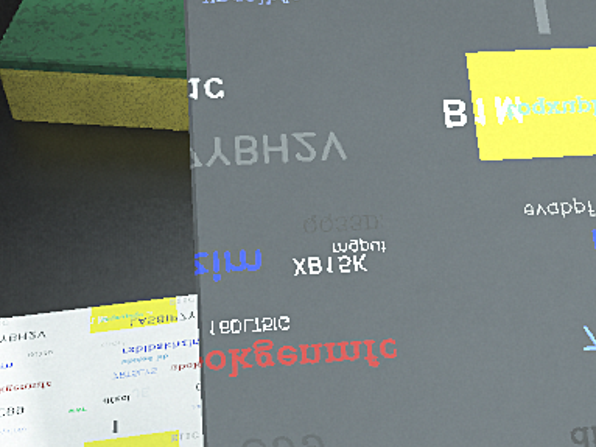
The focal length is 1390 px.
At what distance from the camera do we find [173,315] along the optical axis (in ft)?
1.239

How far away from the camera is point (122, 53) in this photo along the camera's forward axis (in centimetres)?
52.1

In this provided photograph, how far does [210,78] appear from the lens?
0.921ft

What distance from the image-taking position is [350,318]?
0.849 ft

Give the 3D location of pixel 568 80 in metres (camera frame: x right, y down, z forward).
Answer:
(0.055, -0.029, 0.282)

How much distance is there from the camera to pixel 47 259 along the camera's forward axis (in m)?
0.494

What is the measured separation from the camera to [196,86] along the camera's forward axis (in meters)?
0.280

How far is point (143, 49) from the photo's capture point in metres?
0.522

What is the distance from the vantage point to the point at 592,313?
259 mm

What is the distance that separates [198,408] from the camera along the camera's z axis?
1.148ft
